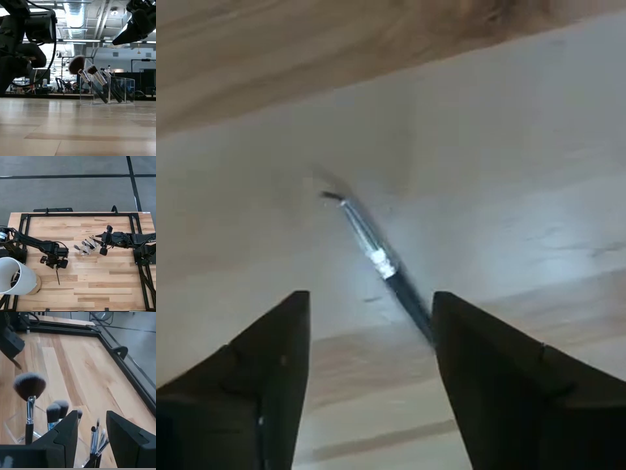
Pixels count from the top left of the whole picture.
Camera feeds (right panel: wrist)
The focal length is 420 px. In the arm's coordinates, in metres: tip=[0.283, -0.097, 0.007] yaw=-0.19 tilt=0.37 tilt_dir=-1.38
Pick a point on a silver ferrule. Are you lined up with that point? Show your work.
Silver ferrule: at (365, 242)
Going straight down, the gripper lands at: (360, 256)
Gap right in the picture ≈ 0.001 m
Gap up in the picture ≈ 0.006 m
Picture right, in the arm's axes = (cos(yaw), sin(yaw)) = (cos(-0.19), sin(-0.19)) = (0.982, -0.189)
Picture up, in the arm's axes = (-sin(yaw), cos(yaw)) = (0.189, 0.982)
Move = gap right * picture right + gap up * picture up = 0.001 * (0.982, -0.189) + 0.006 * (0.189, 0.982) = (0.002, 0.006) m
Goal = tip + move = (0.283, -0.097) + (0.002, 0.006) = (0.285, -0.091) m
Distance to move = sqrt(0.002^2 + 0.006^2) = 0.006 m
Lined up (within 0.02 m)? 0.006 < 0.02, so yes
